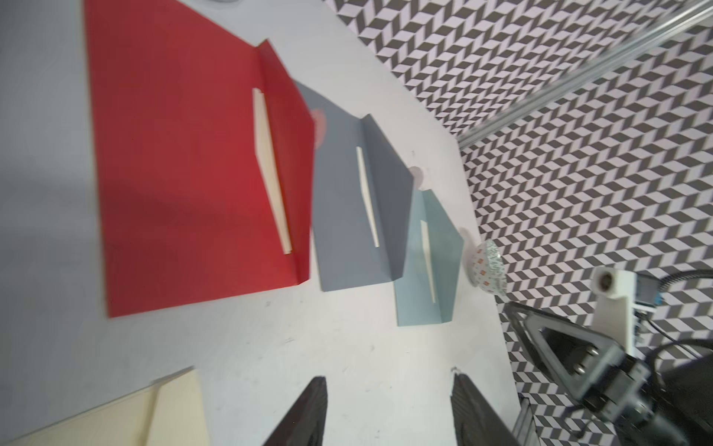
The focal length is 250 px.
For the fingers to line up with the cream envelope at (157, 417), the hand should shift 122 millimeters to the left.
The axial distance from the jaws to the cream envelope at (157, 417) is 18 millimeters.
To line the gripper up with the cream envelope at (157, 417) in its own frame, it must move 54 millimeters down.
